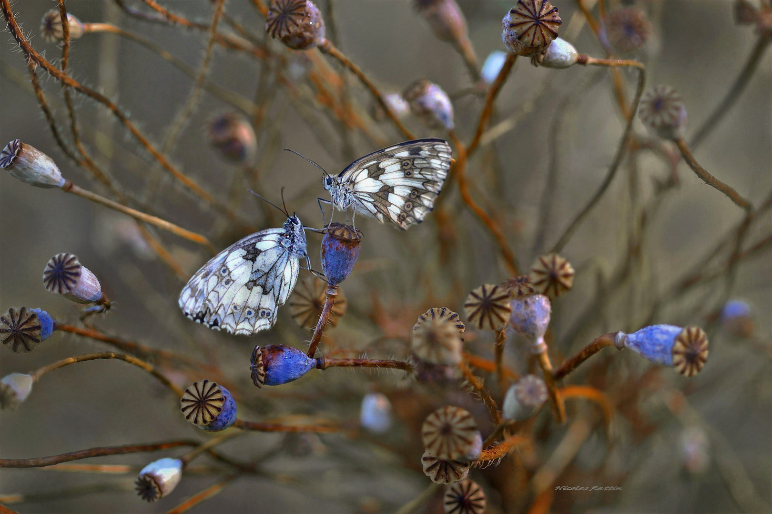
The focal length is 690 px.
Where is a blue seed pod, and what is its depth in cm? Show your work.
Position in the image: (279, 364)
Opposite edges: (249, 367), (316, 361)
Apparent span = √((316 - 249)² + (367 - 361)²) = 67 px
True span ≈ 1.4 cm
Depth = focal length × true span / apparent span = 690 × 1.4 / 67 = 14.4 cm
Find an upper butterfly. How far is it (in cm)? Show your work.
Position in the image: (393, 181)
Opposite edges: (333, 200), (449, 165)
Apparent span = √((449 - 333)² + (200 - 165)²) = 121 px
True span ≈ 2.9 cm
Depth = focal length × true span / apparent span = 690 × 2.9 / 121 = 16.5 cm
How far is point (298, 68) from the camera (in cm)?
21.6
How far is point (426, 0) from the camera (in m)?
0.203
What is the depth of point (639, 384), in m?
0.235
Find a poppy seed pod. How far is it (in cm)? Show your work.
Position in the image: (668, 346)
Opposite edges: (615, 337), (707, 354)
Apparent span = √((707 - 615)² + (354 - 337)²) = 94 px
True span ≈ 1.9 cm
Depth = focal length × true span / apparent span = 690 × 1.9 / 94 = 13.9 cm
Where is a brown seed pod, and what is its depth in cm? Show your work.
Position in the image: (438, 336)
Opposite edges: (437, 307), (440, 363)
Apparent span = √((440 - 437)² + (363 - 307)²) = 56 px
True span ≈ 1.1 cm
Depth = focal length × true span / apparent span = 690 × 1.1 / 56 = 13.6 cm
